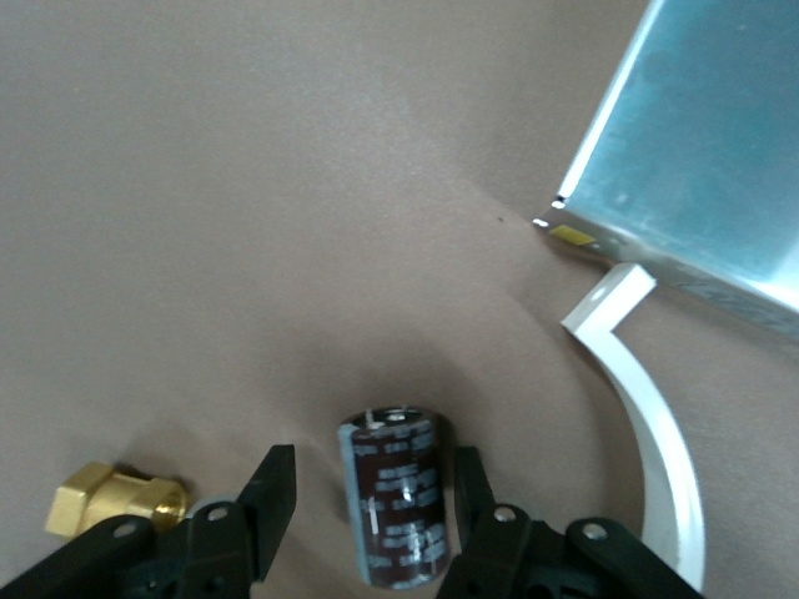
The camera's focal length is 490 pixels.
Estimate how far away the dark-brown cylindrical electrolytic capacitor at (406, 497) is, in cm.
14.8
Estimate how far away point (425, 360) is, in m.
0.161
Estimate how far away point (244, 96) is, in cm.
16.4
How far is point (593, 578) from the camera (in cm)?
9.7
